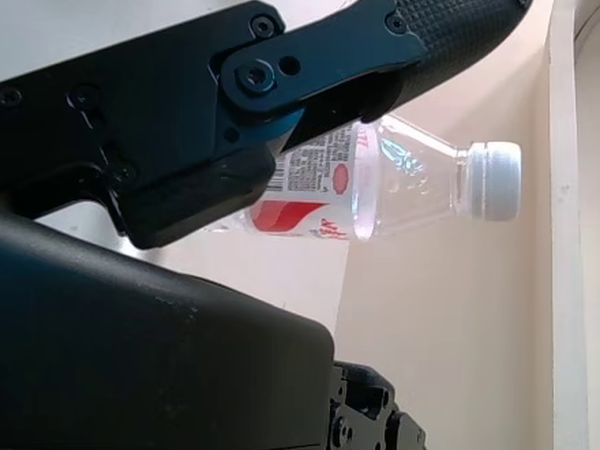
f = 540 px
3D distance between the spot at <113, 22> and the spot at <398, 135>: 0.134 m
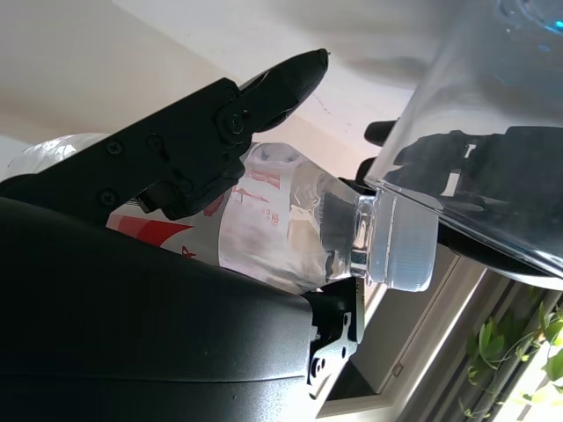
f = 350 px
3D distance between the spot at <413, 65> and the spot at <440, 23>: 0.062 m
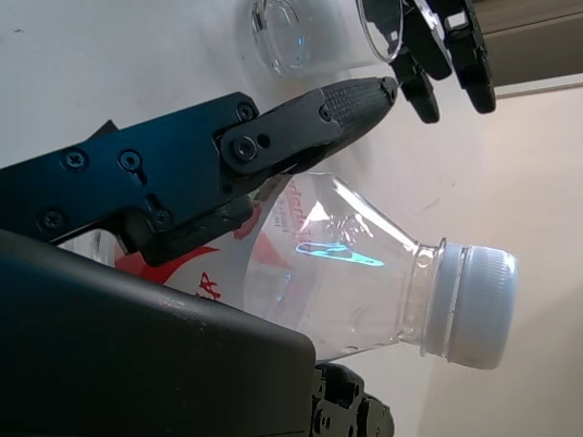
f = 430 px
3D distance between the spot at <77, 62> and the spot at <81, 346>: 0.189 m
